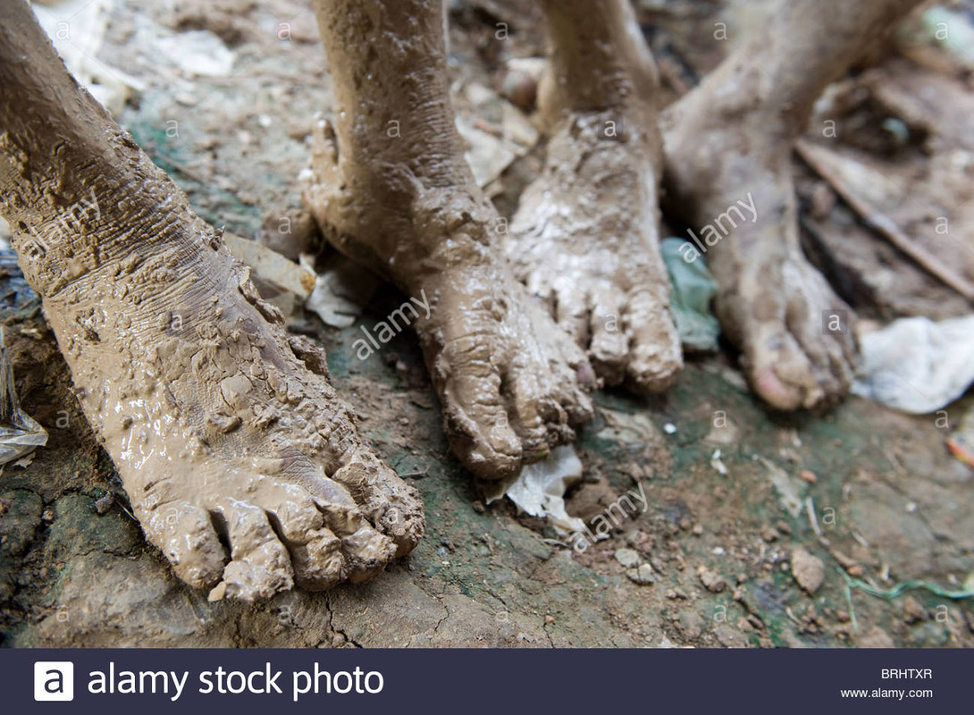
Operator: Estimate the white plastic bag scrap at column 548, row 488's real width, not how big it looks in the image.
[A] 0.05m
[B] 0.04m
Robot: B
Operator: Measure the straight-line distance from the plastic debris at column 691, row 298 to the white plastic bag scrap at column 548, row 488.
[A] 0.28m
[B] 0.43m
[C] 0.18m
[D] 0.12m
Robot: C
